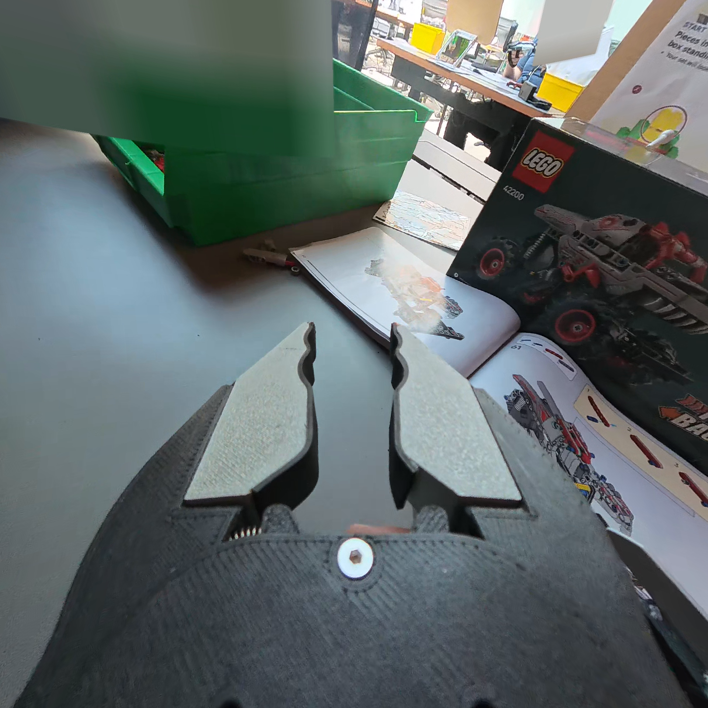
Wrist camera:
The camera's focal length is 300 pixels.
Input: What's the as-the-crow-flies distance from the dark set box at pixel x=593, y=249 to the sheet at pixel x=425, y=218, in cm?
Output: 22.1 cm
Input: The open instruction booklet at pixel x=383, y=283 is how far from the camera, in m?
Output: 0.278 m
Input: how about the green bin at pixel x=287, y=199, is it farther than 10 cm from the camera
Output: yes
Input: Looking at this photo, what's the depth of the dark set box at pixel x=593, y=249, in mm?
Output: 213 mm
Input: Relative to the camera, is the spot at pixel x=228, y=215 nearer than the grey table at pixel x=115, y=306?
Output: no
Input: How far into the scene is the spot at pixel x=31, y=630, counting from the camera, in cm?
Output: 11.2 cm
